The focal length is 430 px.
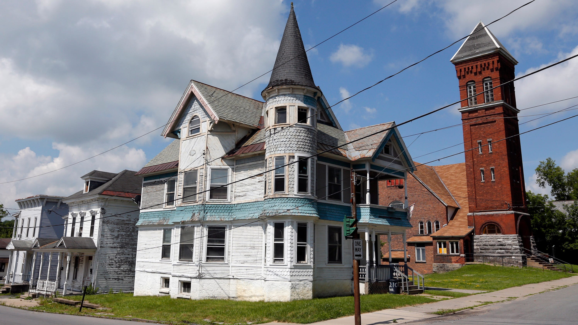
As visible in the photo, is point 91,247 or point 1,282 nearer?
point 91,247

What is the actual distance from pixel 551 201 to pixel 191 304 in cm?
4734

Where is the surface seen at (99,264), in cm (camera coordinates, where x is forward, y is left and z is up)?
(3028, 1346, -721)

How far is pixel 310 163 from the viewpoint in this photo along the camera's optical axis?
20672mm

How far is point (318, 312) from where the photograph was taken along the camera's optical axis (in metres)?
15.3

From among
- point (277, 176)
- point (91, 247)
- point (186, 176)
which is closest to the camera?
point (277, 176)

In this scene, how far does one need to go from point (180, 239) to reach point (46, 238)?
22178 mm

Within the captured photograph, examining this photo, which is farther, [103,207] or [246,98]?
[103,207]

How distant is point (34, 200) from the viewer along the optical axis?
40094mm

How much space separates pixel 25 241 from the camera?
125 feet

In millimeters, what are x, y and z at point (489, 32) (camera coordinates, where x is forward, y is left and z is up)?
(46500, -21803, 14185)

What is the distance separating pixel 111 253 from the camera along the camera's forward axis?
31.0 m

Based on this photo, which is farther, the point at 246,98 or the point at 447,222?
the point at 447,222

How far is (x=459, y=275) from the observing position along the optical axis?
117 feet

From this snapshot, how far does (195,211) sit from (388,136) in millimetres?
11166

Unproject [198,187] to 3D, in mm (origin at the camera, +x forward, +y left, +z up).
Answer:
(23109, 4926, -1370)

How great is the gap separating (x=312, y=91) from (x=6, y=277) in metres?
38.9

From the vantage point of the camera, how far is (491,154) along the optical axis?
4297cm

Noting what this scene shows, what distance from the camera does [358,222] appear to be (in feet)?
71.9

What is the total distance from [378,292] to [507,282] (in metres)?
12.4

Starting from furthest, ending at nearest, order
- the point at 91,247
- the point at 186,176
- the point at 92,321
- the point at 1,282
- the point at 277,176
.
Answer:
1. the point at 1,282
2. the point at 91,247
3. the point at 186,176
4. the point at 277,176
5. the point at 92,321

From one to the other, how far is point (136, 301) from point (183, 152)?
8369mm

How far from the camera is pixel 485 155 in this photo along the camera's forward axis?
43281mm
